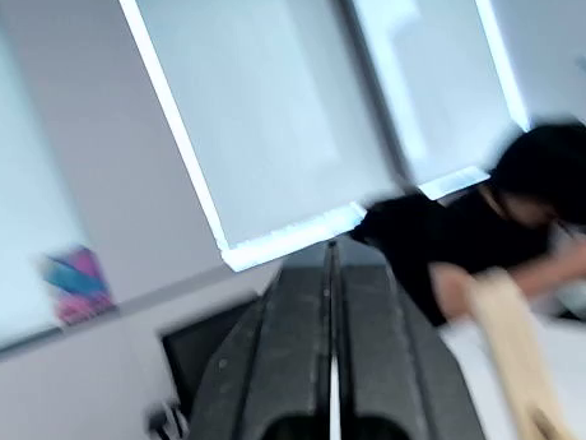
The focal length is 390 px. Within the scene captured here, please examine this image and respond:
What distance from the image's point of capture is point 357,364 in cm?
5.8

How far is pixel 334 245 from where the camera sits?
0.293 ft

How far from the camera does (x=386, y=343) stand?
0.197ft

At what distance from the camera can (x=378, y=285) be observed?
0.070 metres

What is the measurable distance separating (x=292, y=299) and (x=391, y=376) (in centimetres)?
2.3

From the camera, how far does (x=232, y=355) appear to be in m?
0.063

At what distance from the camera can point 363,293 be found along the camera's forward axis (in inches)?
2.71

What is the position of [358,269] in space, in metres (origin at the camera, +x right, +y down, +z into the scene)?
(0.013, 0.010, 0.075)

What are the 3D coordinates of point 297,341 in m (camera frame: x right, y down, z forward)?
(0.001, 0.020, 0.062)

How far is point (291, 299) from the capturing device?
0.231 ft

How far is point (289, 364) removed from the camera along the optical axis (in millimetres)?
60

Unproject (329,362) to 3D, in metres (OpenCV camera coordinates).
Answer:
(0.006, 0.023, 0.061)

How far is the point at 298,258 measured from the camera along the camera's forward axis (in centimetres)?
8.4
